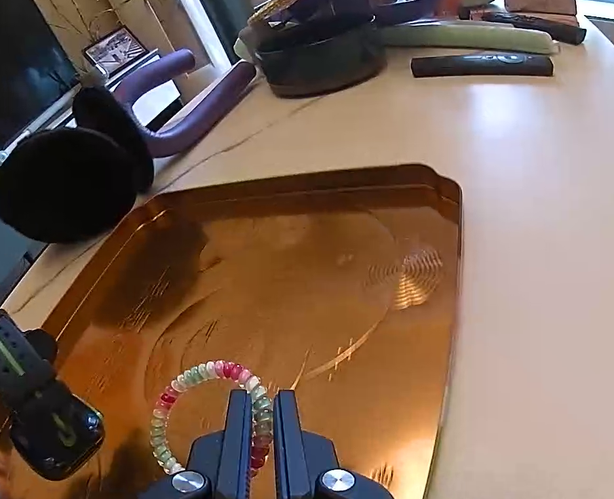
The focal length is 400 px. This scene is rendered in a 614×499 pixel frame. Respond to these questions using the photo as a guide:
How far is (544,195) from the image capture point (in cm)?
20.9

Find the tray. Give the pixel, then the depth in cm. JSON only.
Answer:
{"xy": [451, 271], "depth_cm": 18.7}

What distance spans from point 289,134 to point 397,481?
0.30 m

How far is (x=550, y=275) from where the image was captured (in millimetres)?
170

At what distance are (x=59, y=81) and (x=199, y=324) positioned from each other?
1.47 m

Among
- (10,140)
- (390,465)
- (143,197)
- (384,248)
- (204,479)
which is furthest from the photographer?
(10,140)

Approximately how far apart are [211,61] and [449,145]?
66.11 inches

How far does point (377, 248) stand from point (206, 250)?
11.3cm

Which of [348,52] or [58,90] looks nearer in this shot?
[348,52]

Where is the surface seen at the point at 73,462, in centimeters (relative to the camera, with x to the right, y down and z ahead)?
(-8.6, 7.9, 11.7)

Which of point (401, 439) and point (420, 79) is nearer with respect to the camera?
point (401, 439)

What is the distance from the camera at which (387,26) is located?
450mm

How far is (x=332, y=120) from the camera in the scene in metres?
0.35

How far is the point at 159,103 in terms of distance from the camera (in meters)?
1.50

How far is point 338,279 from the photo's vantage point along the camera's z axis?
20.7 cm

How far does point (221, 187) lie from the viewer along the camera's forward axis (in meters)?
0.28

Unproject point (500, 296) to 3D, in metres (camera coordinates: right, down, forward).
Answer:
(0.090, 0.019, 0.171)

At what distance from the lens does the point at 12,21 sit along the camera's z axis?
0.98m
